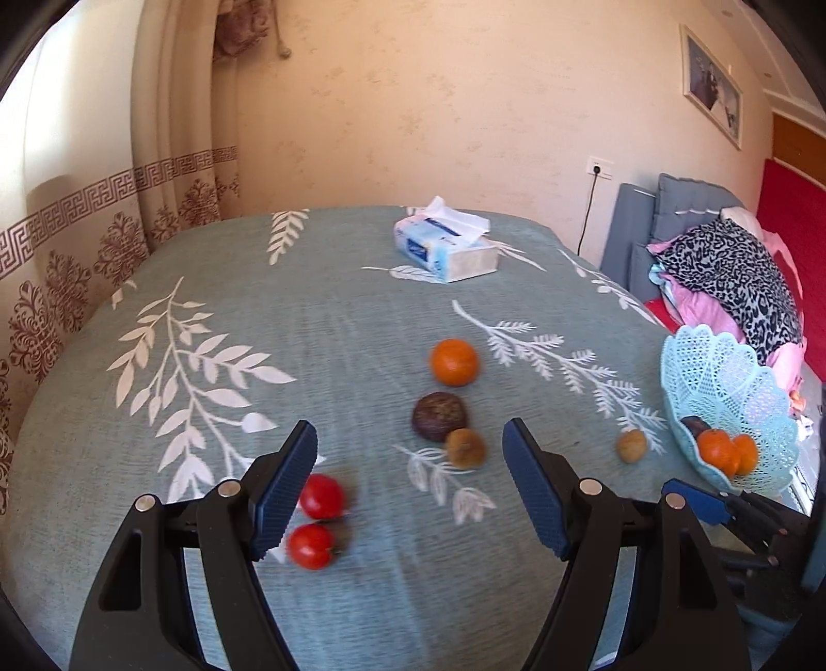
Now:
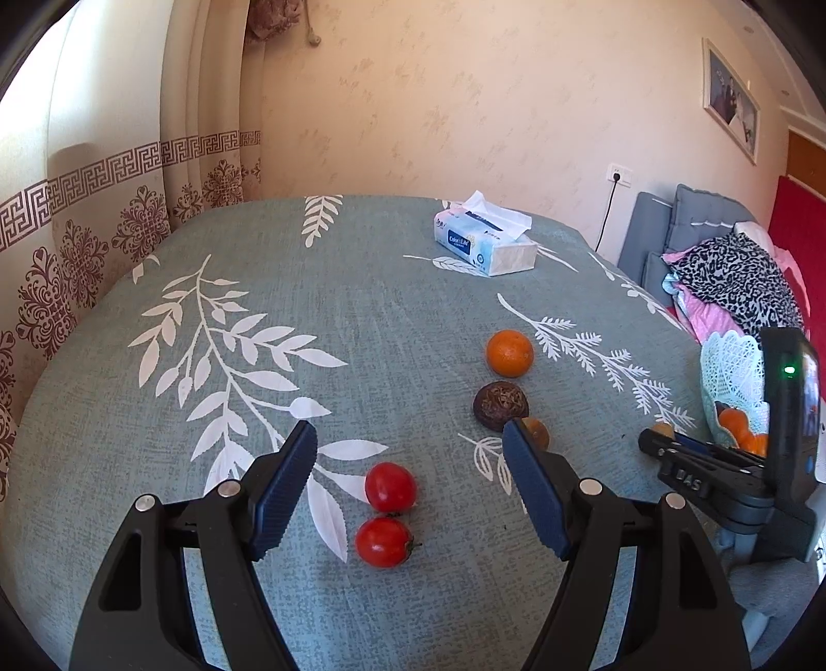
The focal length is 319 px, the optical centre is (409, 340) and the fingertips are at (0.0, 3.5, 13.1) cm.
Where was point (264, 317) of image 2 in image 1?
[225, 337]
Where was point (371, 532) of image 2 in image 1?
[301, 537]
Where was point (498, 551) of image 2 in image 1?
[426, 560]
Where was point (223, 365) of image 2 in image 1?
[188, 384]
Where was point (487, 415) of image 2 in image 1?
[422, 427]
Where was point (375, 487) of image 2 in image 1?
[306, 497]
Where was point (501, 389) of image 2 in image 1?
[437, 401]
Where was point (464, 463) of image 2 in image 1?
[398, 473]
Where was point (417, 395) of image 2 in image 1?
[358, 408]
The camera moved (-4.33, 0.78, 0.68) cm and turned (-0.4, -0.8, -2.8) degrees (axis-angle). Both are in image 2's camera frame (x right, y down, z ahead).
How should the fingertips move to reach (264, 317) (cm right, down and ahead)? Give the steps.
Same point in image 1: (225, 337)
Lens distortion: too large to triangulate
Depth by eye ≈ 27.6 cm
Right of the camera ≈ -13.7 cm
Down from the camera ≈ -2.2 cm
From the fingertips = (right, down, depth) - fingertips = (-13.7, -2.2, 27.6) - (0.0, 3.5, 13.1) = (-13.7, -5.7, 14.5) cm
Between the fingers? no
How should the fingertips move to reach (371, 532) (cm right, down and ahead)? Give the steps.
Same point in image 1: (301, 537)
Lens distortion: too large to triangulate
Depth by eye ≈ 13.0 cm
Right of the camera ≈ -1.8 cm
Down from the camera ≈ 9.0 cm
From the fingertips = (right, down, depth) - fingertips = (-1.8, 9.0, 13.0) - (0.0, 3.5, 13.1) = (-1.8, 5.5, -0.1) cm
Between the fingers? no
